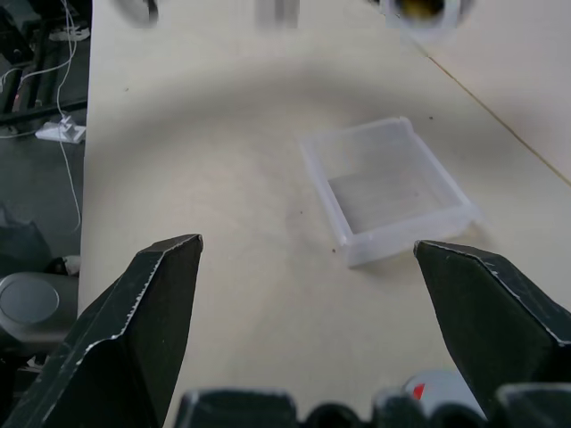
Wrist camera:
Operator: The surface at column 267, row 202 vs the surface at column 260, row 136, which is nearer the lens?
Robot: the surface at column 267, row 202
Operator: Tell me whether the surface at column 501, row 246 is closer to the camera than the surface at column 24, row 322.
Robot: yes
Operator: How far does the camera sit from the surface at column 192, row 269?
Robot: approximately 96 mm
